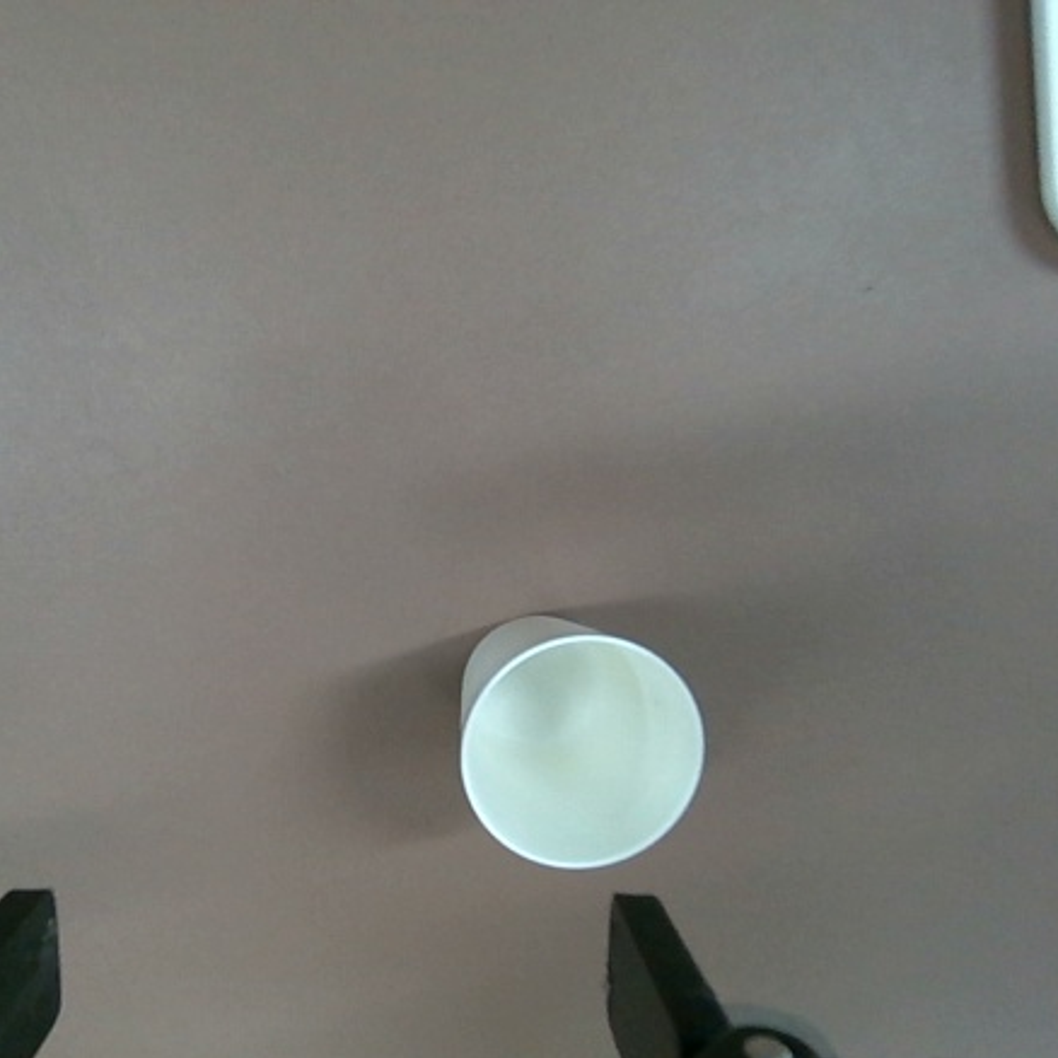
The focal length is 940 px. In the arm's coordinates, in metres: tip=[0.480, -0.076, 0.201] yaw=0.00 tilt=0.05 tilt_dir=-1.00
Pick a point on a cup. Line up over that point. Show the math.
Cup: at (580, 730)
Where the gripper would land: (351, 676)
Offset right in the picture ≈ 0.092 m
Offset up in the picture ≈ -0.023 m
Picture right, in the arm's axes = (cos(yaw), sin(yaw)) = (cos(0.00), sin(0.00)) = (1.000, 0.000)
Picture up, in the arm's axes = (-sin(yaw), cos(yaw)) = (0.000, 1.000)
Move = offset right × picture right + offset up × picture up = 0.092 × (1.000, 0.000) + (-0.023) × (0.000, 1.000) = (0.092, -0.023) m
Target = tip + move = (0.480, -0.076) + (0.092, -0.023) = (0.572, -0.099) m
Length of the move = √(0.092² + (-0.023)²) = 0.095 m
Lined up before the move (within 0.02 m)? 0.095 ≥ 0.02, so no
